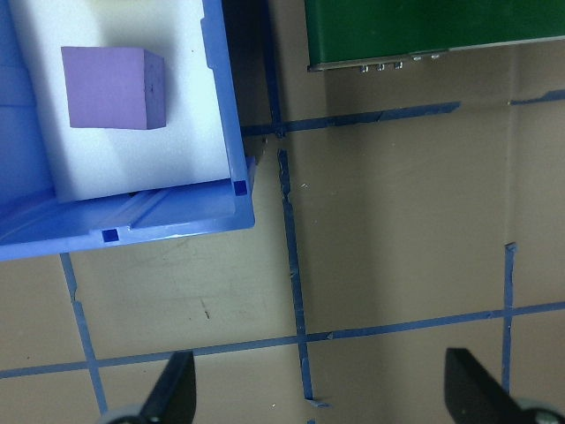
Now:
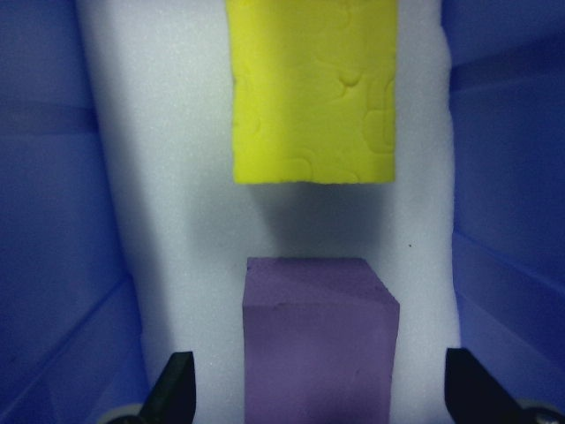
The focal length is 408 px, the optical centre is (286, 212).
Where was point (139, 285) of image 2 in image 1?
[33, 73]
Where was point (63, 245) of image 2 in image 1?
out of view
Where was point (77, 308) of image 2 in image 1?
out of view
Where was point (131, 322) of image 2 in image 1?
[27, 92]
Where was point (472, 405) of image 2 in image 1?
on the gripper
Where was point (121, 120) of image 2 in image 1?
out of view
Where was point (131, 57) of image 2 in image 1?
out of view
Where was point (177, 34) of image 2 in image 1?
out of view
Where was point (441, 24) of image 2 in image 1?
out of view
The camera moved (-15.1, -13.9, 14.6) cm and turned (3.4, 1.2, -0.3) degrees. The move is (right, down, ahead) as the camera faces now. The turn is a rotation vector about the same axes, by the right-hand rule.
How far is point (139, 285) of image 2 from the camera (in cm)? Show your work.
Match in image 1: (33, 73)
Lens distortion: small
Corrected for the turn = (33, 73) rotated by (-3.4, -1.2, 0.3) degrees = (26, 97)
Parallax in y = 97 − 285 = -188 px
Pixels from centre = 97 − 212 = -115 px
Depth = (focal length × move down − pixels from centre × move ahead) / parallax = (408 × (-13.9) − (-115) × 14.6) / (-188) = (-5671.2 − (-1679)) / (-188) = -3992.2 / (-188) = 21.2 cm
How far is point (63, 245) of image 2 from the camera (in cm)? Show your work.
Match in image 1: out of view, so can't triangulate
Depth by eye ≈ 15.8 cm
